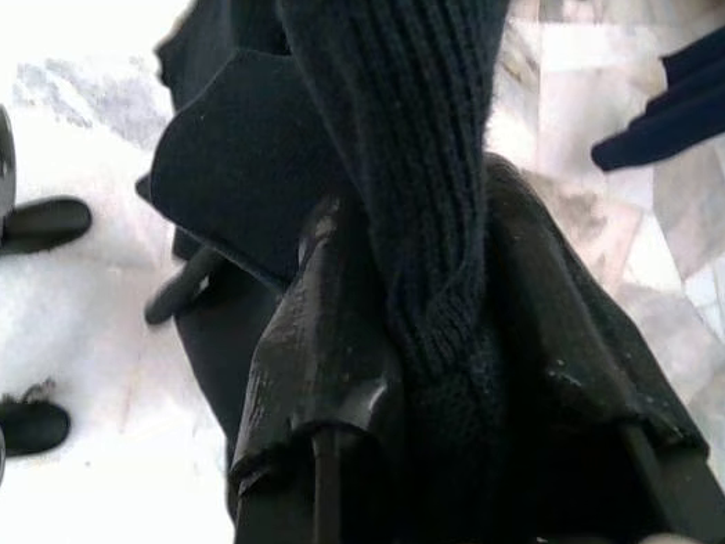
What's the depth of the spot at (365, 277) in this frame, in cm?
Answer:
6.3 cm
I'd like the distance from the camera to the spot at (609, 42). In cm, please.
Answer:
110.4 cm
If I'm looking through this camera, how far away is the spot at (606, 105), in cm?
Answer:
107.4 cm
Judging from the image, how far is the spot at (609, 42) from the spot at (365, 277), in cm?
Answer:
124.3 cm
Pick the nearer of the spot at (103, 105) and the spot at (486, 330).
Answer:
the spot at (486, 330)
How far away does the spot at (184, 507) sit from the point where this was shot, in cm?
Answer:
74.6 cm
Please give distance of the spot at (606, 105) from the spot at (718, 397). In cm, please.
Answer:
58.9 cm
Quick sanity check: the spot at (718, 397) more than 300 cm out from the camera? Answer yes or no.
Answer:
no
